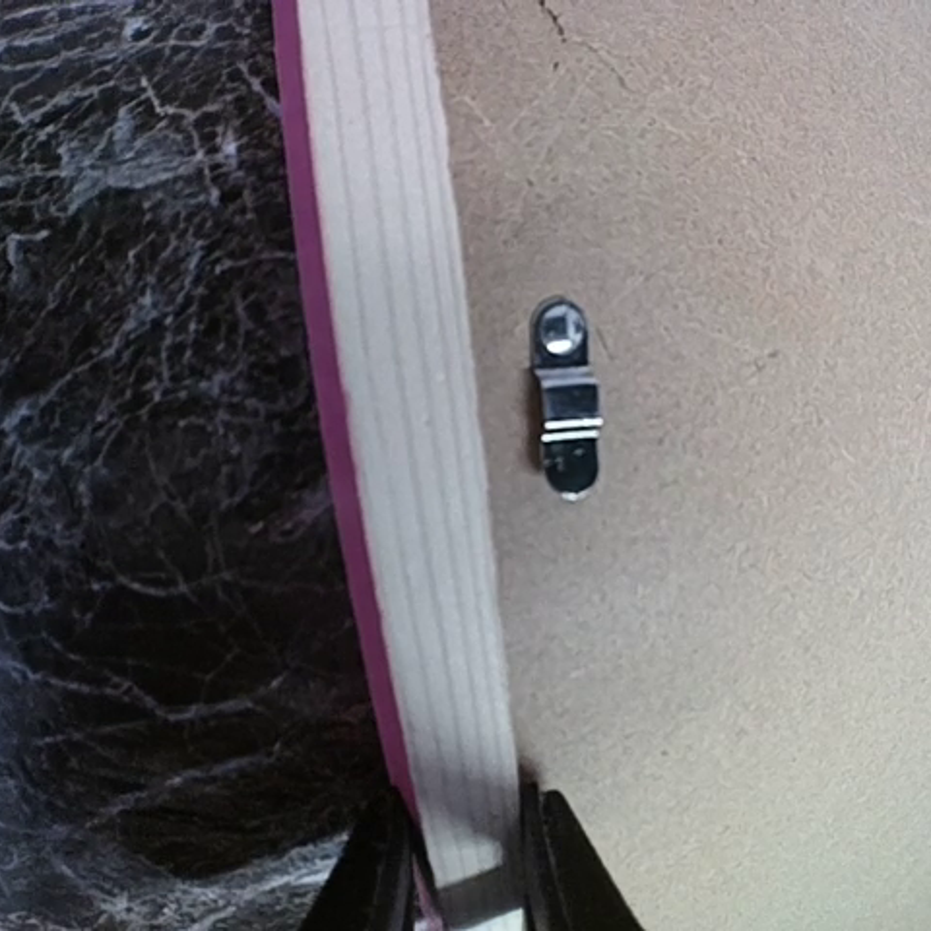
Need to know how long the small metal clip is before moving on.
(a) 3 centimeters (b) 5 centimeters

a

